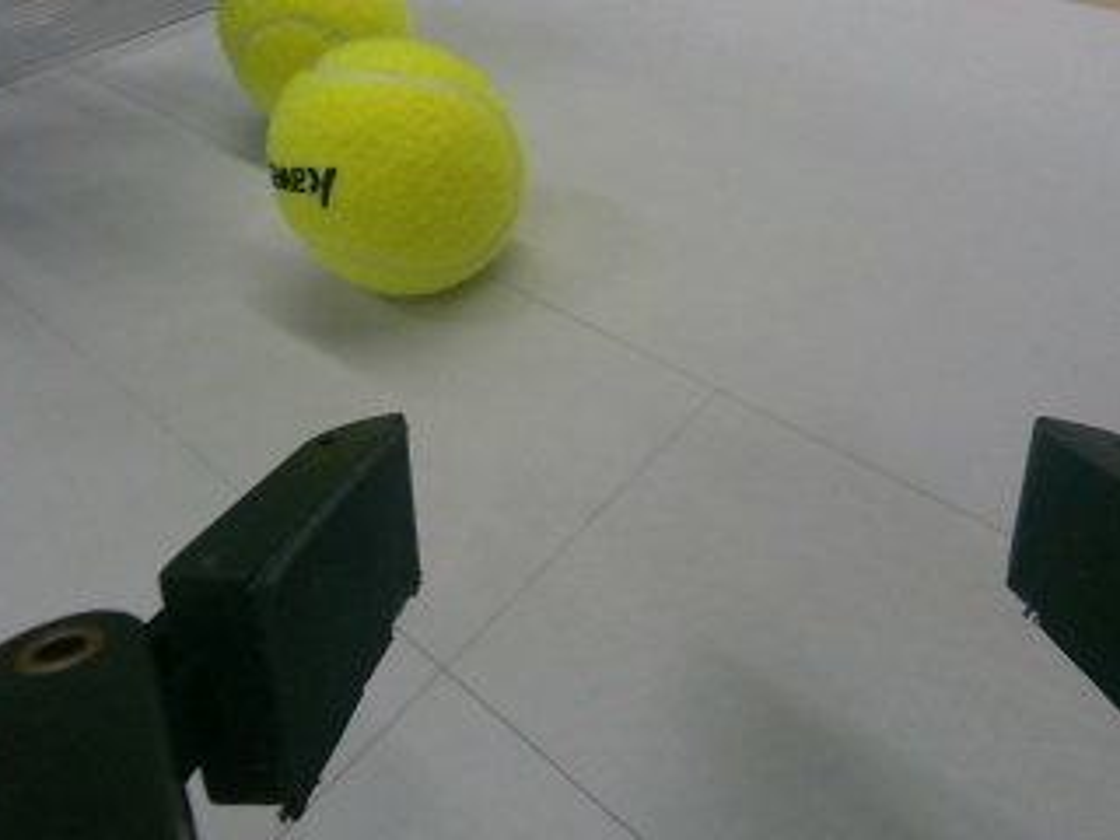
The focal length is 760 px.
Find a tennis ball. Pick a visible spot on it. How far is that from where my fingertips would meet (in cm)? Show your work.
Where the fingertips would meet: at (702, 463), depth ~ 11.2 cm
Tennis ball: at (393, 141), depth ~ 18.0 cm
Ahead = object depth - fingertip depth = 18.0 - 11.2 = 6.8 cm
Right of the fingertips ~ -6.8 cm
Down from the fingertips ~ -7.2 cm
Straight-line distance = sqrt(ahead**2 + right**2 + down**2) = sqrt(6.8**2 + (-6.8)**2 + (-7.2)**2) = 12.0 cm
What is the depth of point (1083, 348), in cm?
19.9
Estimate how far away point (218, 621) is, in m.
0.062
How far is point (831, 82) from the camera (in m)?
0.307
